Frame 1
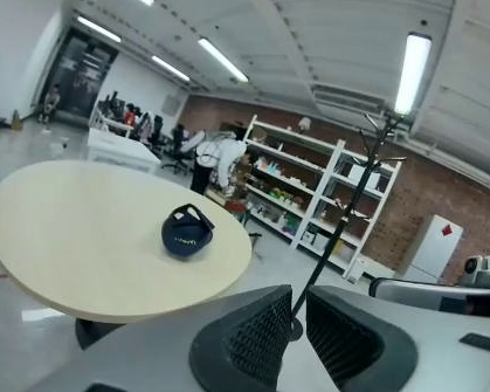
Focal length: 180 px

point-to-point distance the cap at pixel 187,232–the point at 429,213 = 12 feet.
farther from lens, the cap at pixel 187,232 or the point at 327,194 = The point at 327,194.
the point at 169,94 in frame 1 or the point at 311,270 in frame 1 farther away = The point at 169,94 in frame 1.
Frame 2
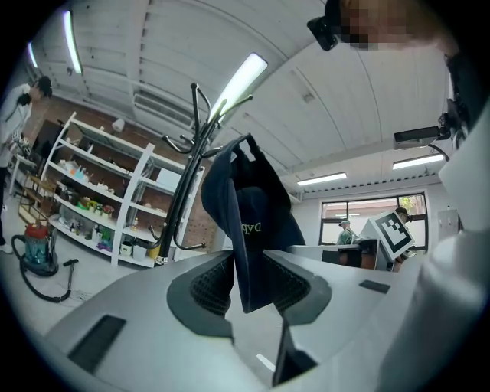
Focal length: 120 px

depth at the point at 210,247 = 8 feet.
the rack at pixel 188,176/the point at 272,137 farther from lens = The point at 272,137.
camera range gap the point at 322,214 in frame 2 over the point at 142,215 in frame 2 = 7 feet.
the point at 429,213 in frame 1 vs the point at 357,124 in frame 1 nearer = The point at 429,213 in frame 1.
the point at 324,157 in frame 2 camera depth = 7 feet.
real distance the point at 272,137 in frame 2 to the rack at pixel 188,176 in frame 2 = 7 feet.
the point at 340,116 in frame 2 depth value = 4 feet.
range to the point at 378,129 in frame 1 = 3 feet.
